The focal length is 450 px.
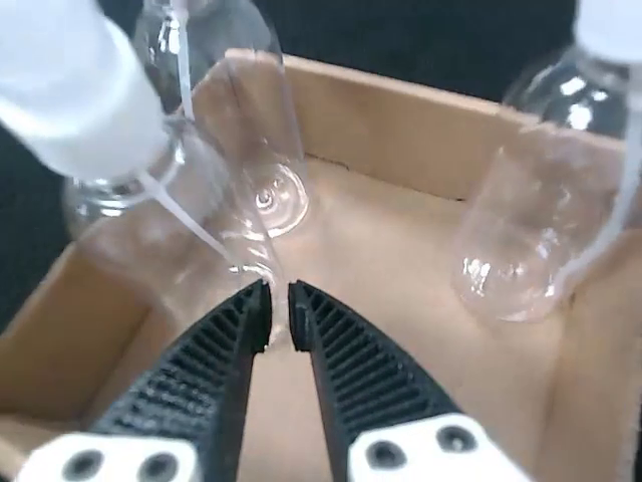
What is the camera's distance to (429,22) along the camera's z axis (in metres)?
0.237

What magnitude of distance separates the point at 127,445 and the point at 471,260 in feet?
0.438

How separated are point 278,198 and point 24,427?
0.121 metres

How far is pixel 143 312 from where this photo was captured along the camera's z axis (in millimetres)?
184

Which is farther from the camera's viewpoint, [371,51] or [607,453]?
[371,51]

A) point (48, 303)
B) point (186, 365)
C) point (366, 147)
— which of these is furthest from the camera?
point (366, 147)

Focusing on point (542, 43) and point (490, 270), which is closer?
point (490, 270)

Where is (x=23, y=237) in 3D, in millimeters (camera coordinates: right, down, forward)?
(-132, 0, 207)

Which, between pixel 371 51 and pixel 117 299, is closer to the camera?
pixel 117 299

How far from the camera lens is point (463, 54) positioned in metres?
0.225

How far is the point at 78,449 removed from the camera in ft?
0.246

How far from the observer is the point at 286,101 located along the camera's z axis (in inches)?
7.22

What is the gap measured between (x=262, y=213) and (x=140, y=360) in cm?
7.7

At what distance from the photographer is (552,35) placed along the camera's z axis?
223 mm

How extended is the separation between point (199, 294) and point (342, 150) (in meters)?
0.086

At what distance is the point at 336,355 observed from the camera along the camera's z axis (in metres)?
0.101

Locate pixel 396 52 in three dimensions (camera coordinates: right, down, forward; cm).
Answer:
(4.1, -9.3, 23.1)

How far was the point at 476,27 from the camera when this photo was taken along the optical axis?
0.231 m

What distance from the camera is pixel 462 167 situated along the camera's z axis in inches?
6.80

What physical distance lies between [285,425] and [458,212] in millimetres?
105

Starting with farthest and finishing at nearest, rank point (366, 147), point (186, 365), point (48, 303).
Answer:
point (366, 147), point (48, 303), point (186, 365)

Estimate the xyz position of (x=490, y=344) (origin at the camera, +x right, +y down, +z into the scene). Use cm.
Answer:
(6.2, 3.8, 16.2)
